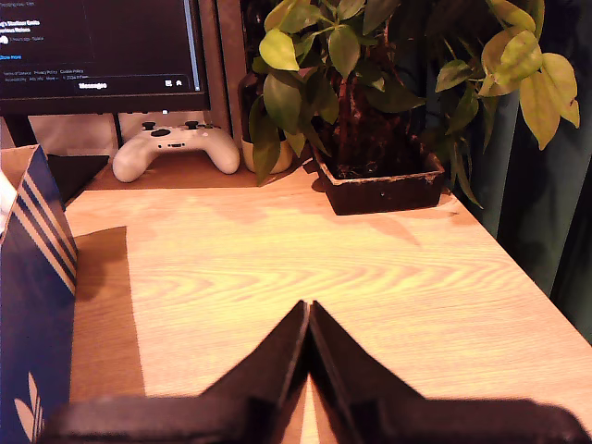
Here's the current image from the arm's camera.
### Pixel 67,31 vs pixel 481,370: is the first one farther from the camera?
Yes.

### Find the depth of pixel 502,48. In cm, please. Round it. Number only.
37

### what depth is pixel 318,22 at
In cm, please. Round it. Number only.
38

